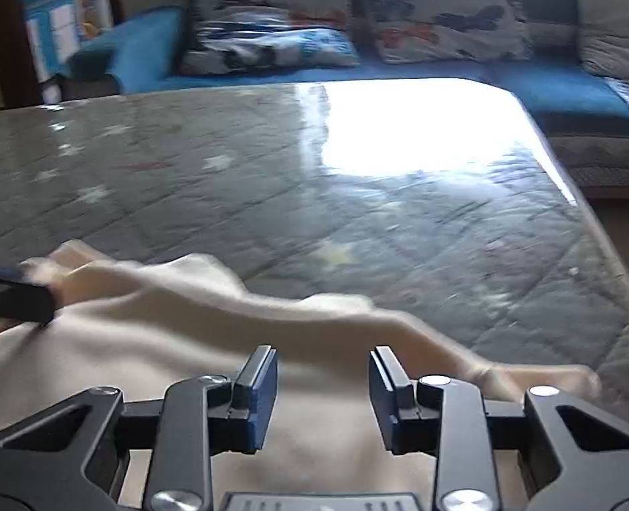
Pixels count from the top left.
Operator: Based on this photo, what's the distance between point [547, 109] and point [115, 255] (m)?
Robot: 1.312
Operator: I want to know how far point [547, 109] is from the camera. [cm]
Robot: 125.2
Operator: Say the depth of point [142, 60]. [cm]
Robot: 141.7
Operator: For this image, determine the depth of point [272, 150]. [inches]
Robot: 14.7
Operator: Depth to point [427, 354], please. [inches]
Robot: 6.6
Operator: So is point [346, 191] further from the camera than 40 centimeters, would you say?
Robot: No
